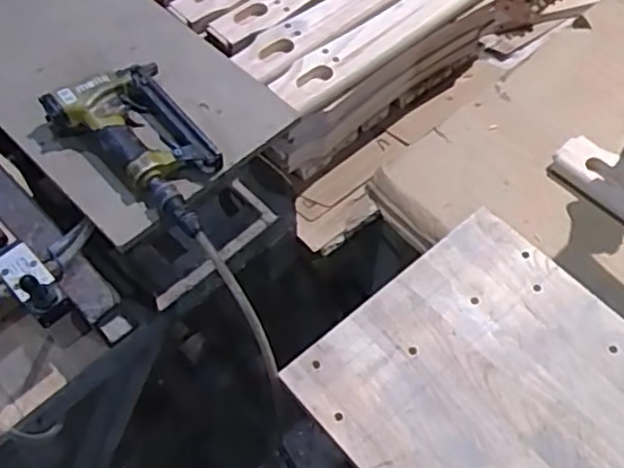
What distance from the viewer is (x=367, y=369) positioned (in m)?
0.751

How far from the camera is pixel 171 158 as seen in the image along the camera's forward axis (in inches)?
28.76

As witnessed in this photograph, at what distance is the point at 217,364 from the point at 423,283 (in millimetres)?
899

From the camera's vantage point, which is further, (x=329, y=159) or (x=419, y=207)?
(x=329, y=159)

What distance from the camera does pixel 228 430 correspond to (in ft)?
4.609

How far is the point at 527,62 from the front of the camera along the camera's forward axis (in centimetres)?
104.6

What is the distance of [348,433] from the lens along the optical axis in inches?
28.28

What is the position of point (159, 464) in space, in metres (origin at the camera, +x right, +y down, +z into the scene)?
(-0.328, 0.496, 1.415)

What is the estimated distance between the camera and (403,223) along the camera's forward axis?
35.74 inches

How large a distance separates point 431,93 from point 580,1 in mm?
393

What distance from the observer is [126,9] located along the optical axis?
34.90 inches

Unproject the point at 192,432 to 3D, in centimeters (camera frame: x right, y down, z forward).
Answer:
(-25.6, 42.6, 140.9)

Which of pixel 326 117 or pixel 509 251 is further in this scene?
pixel 326 117

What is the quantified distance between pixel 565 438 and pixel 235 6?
72.7 centimetres

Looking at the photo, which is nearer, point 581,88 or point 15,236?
point 15,236

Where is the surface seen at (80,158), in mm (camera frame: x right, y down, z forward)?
(-266, -87, 755)

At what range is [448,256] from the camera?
830mm

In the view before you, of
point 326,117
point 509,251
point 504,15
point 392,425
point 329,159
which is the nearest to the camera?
point 392,425

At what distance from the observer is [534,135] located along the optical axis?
960mm

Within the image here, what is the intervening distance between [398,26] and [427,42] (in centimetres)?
6.6

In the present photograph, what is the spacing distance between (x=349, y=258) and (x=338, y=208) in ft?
1.133

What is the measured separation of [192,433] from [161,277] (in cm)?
69.6

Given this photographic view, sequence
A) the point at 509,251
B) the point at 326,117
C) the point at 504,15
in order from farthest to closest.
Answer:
the point at 504,15 → the point at 326,117 → the point at 509,251
